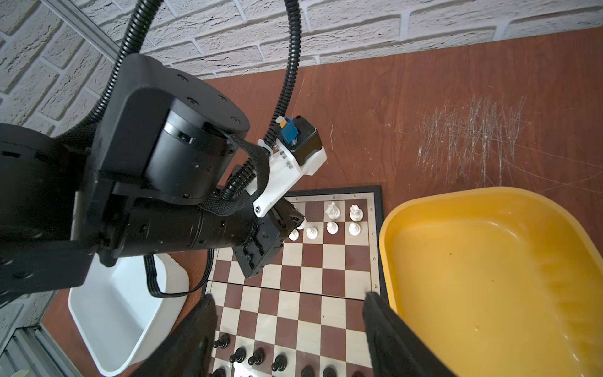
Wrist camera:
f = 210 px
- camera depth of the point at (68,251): 0.108 metres.
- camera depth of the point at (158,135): 0.110 metres.
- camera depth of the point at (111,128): 0.100 metres.
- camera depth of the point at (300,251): 0.319 metres.
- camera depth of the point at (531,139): 0.276 metres.
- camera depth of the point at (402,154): 0.333 metres.
